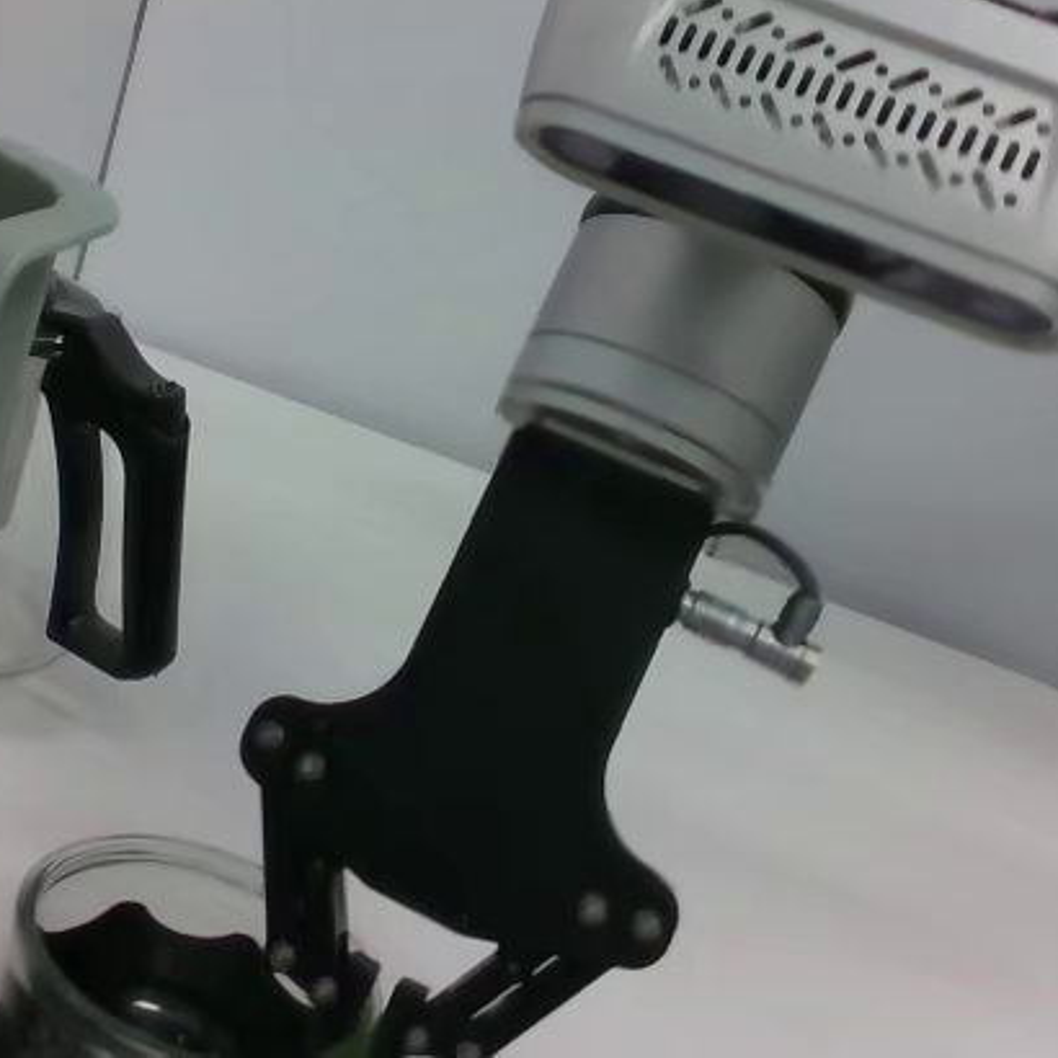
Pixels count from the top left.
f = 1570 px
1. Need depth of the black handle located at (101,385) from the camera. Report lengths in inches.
The camera is 17.7 inches from the black handle located at (101,385).
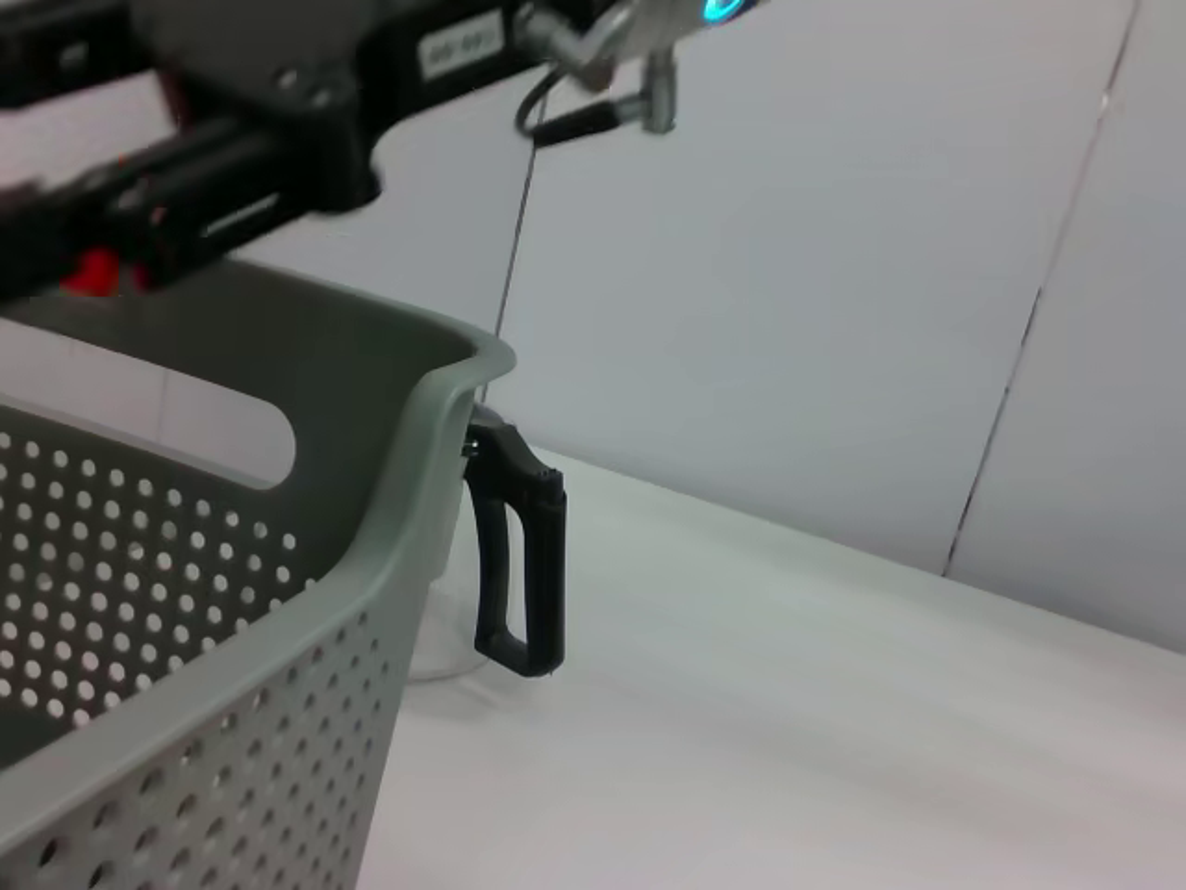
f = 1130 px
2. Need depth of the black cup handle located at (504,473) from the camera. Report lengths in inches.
The camera is 18.6 inches from the black cup handle located at (504,473).
